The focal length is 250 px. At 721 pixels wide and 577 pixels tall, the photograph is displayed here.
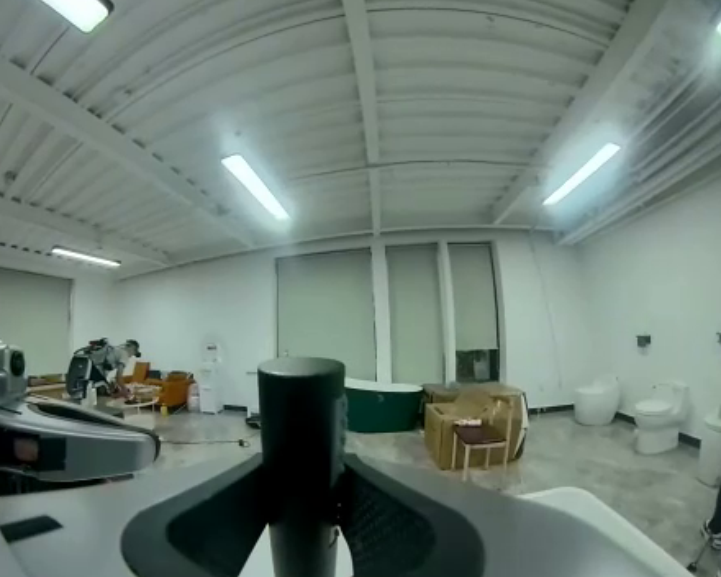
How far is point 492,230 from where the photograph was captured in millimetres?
3913

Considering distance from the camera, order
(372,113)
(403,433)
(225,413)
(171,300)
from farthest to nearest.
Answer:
(171,300)
(225,413)
(403,433)
(372,113)

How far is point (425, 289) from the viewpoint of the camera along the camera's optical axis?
153.87 inches

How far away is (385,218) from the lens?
3.790 metres

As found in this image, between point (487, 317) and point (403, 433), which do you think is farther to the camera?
point (487, 317)

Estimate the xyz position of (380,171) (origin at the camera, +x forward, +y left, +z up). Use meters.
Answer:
(2.730, -0.250, 1.300)

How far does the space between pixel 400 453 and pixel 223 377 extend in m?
3.124

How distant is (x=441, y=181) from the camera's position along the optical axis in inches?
115.94

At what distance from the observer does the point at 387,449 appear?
2.319m

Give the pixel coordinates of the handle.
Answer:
(300, 494)

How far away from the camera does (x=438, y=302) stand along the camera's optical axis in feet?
12.660

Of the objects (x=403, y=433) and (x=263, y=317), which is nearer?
(x=403, y=433)

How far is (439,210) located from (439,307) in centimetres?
143.1

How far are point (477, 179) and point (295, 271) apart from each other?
2917mm

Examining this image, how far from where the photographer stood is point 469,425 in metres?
1.868

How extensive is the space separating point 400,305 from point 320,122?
8.877 ft

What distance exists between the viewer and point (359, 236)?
4.054 metres

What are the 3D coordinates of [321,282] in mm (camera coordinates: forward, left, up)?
(3991, 615, 102)
